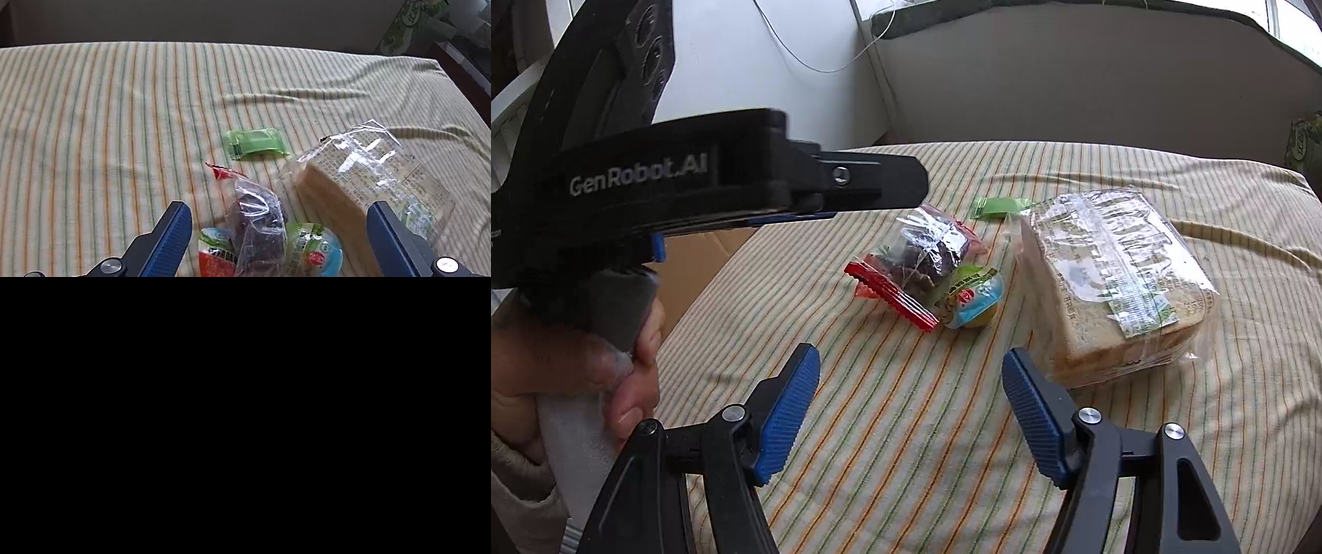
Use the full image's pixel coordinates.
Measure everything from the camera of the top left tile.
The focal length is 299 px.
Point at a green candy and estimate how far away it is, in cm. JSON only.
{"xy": [256, 141], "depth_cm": 22.4}
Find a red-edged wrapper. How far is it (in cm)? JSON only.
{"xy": [259, 241], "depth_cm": 14.1}
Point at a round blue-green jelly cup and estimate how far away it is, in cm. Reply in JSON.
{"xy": [316, 252], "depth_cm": 16.3}
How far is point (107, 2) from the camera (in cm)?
55.6
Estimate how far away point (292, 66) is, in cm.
31.1
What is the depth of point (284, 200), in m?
0.203
